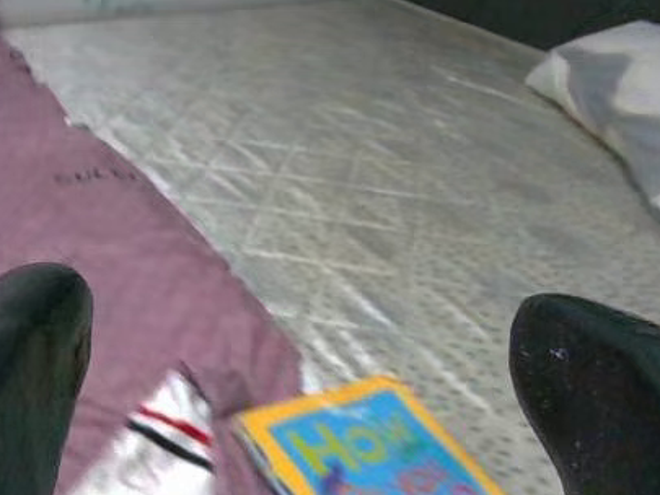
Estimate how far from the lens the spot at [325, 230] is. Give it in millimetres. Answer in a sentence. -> The camera sees the spot at [325, 230] at a depth of 784 millimetres.
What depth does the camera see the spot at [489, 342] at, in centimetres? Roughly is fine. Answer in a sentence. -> The spot at [489, 342] lies at roughly 65 centimetres from the camera.
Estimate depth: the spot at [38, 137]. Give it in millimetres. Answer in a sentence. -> In camera coordinates, the spot at [38, 137] has a depth of 834 millimetres.
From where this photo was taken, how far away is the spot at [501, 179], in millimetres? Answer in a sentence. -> The camera sees the spot at [501, 179] at a depth of 961 millimetres.
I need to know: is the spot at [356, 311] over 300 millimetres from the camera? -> Yes.
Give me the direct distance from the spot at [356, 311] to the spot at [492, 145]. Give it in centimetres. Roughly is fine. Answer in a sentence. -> Taking depth into account, the spot at [356, 311] and the spot at [492, 145] are 51 centimetres apart.
